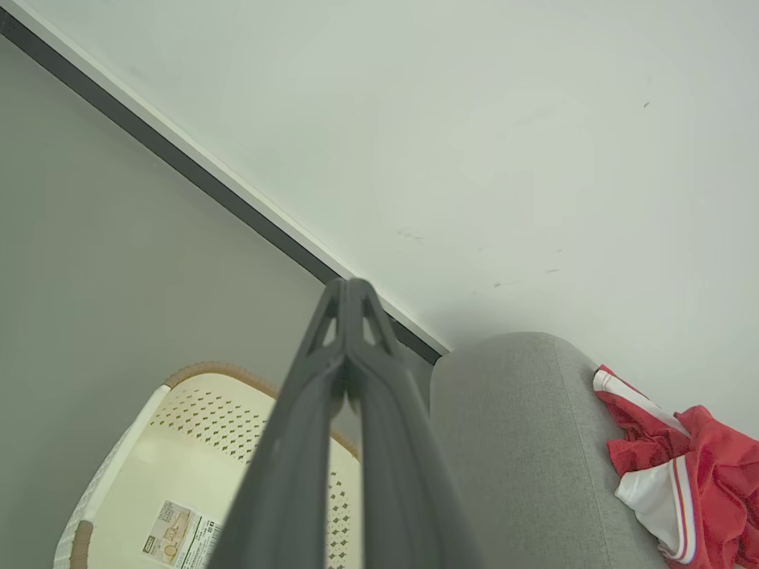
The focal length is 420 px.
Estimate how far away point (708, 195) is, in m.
0.615
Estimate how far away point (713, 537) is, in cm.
44.4
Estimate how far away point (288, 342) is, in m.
0.726
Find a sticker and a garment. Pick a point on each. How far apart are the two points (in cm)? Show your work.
Sticker: pixel (183, 537), depth ≈ 46.5 cm
Garment: pixel (702, 475), depth ≈ 45.9 cm
Offset across the image ≈ 59.6 cm
Depth offset = 46.5 - 45.9 = 0.6 cm
Total distance = sqrt(offset across the image^2 + depth offset^2) = sqrt(59.6^2 + 0.6^2) = 59.6 cm
